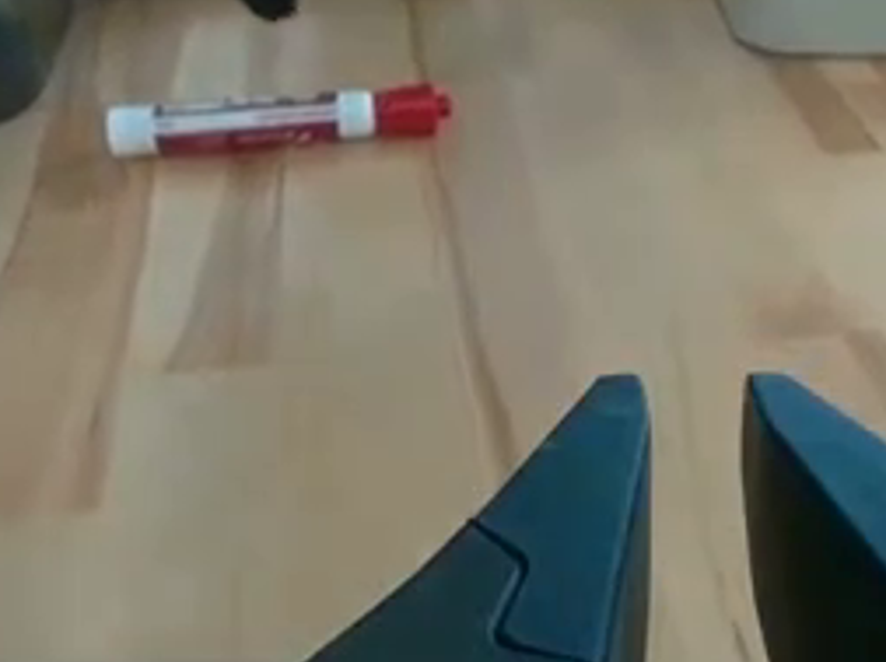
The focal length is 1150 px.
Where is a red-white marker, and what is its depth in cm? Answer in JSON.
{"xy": [211, 127], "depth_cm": 40.7}
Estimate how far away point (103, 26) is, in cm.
49.9
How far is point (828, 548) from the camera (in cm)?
8.1
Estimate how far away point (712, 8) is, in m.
0.532
